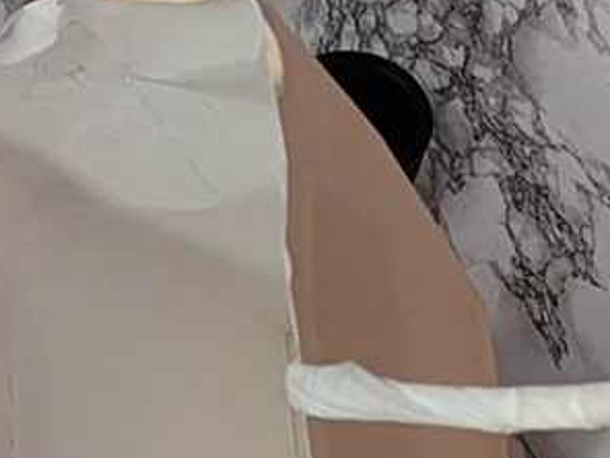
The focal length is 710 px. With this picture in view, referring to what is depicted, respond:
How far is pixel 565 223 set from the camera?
16.55 inches

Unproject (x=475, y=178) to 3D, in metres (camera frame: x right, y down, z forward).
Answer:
(0.106, -0.032, 0.434)

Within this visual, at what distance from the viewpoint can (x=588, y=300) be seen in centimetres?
40.0

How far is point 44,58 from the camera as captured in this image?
0.168m

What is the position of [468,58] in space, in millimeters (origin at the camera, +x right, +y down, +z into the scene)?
(112, -117, 471)

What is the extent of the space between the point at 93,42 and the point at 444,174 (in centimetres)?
30.7

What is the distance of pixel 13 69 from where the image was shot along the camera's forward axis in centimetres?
17.1

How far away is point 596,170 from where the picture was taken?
0.434 meters

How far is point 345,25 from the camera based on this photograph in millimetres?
484

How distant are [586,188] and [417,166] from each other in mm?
125

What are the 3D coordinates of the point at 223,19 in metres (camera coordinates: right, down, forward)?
(-0.018, -0.045, 0.148)

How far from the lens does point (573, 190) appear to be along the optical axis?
1.407 ft

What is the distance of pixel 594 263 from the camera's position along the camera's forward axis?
409 millimetres

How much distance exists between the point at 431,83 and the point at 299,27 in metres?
0.100

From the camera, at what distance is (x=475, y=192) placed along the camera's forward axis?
43.0cm
